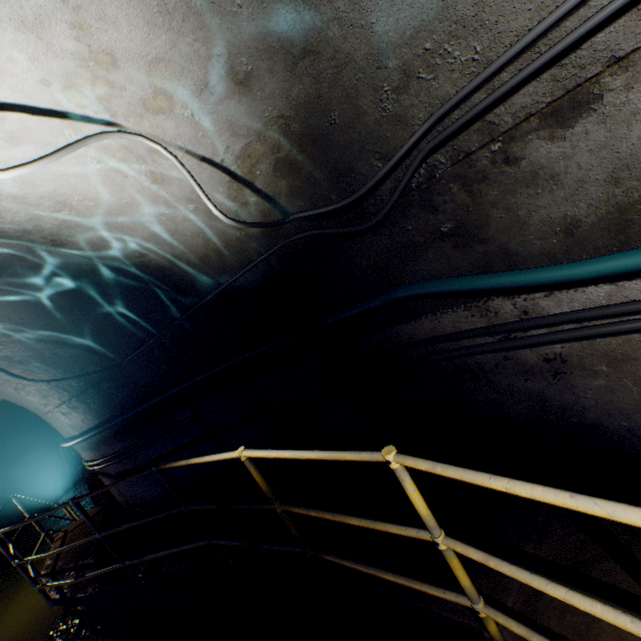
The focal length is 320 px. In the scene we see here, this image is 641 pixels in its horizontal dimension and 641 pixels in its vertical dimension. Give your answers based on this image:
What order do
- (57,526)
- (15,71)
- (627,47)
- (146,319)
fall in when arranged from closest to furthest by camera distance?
(627,47) → (15,71) → (146,319) → (57,526)

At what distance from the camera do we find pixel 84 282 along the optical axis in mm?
3527

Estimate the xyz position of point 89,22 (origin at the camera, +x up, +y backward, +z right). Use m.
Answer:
(1.40, -1.50, -1.08)

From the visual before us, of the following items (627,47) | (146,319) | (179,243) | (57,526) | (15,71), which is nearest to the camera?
(627,47)

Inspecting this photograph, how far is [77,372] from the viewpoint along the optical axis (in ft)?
14.8

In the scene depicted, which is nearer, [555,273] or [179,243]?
[555,273]

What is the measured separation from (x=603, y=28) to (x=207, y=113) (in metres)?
1.94

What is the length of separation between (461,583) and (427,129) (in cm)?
234

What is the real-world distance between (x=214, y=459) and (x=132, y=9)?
276cm

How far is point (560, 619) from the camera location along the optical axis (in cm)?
162

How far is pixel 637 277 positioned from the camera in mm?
1647

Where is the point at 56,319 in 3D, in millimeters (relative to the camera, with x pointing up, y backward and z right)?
(6, -3902, -3213)

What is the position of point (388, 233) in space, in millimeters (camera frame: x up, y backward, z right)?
(638, -2359, 498)

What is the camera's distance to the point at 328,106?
187 centimetres

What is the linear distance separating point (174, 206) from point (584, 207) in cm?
283

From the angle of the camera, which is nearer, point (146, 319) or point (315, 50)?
point (315, 50)

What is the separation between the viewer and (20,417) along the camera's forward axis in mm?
12781

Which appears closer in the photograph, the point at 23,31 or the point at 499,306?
the point at 23,31

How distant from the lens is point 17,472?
1219cm

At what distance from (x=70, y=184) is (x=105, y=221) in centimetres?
44

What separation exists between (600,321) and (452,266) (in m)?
0.89

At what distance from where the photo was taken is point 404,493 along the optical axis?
2873 mm

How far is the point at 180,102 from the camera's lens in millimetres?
1919
